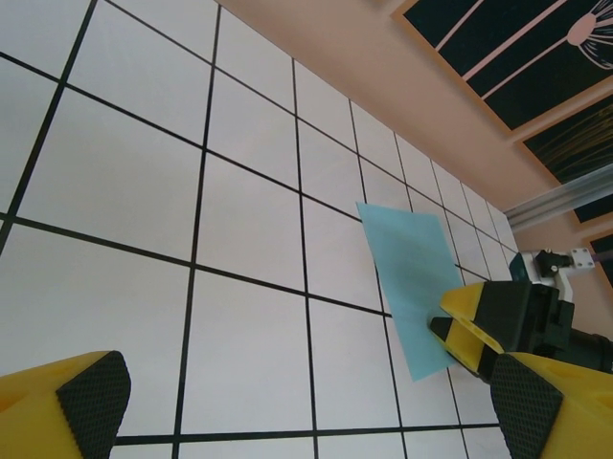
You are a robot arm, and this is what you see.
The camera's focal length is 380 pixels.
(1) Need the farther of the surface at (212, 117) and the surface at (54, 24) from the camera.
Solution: the surface at (212, 117)
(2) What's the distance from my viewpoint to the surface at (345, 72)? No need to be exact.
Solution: 20 in
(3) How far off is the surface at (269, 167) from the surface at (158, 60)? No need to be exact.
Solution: 5 in
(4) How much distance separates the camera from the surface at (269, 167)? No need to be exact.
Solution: 13 in
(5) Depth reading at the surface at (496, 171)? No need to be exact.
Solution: 28 in
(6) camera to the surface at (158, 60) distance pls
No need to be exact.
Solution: 12 in
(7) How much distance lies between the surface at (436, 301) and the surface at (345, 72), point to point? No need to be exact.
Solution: 12 in
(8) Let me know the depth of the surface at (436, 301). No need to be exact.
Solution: 18 in
